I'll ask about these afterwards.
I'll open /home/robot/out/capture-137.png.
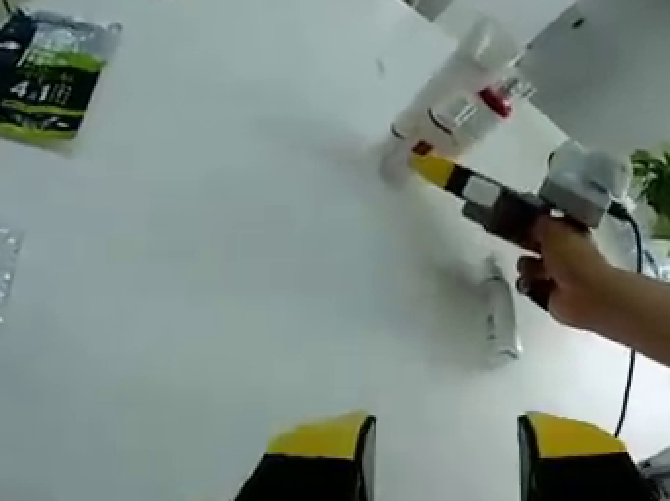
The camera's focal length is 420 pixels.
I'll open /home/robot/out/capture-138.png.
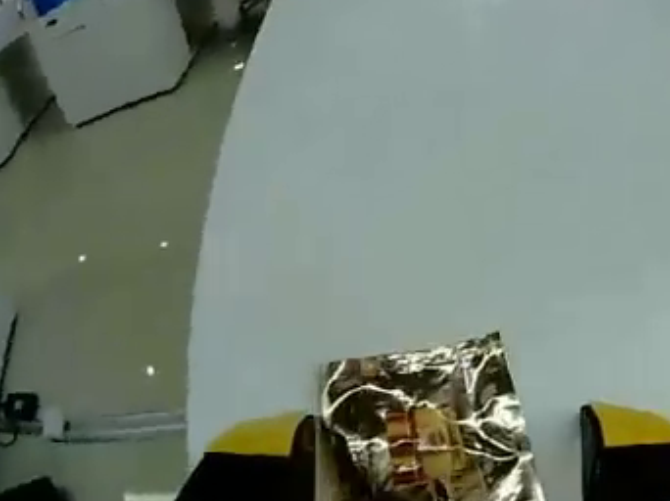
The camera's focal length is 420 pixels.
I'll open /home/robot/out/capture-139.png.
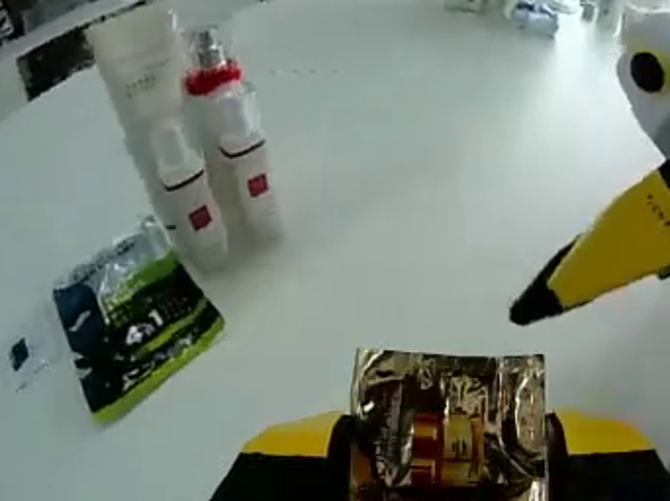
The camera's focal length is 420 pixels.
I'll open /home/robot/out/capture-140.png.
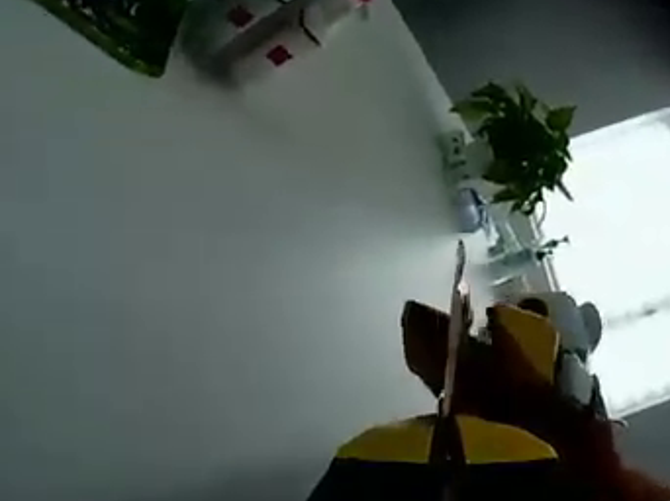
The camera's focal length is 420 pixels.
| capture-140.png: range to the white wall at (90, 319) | 16.2 cm |
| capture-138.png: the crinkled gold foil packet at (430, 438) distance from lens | 11.2 cm |
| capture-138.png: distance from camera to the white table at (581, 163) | 16.6 cm |
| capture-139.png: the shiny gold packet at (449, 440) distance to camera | 9.5 cm |
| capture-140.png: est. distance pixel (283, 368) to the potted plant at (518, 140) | 92.5 cm |
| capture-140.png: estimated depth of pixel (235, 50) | 28.0 cm |
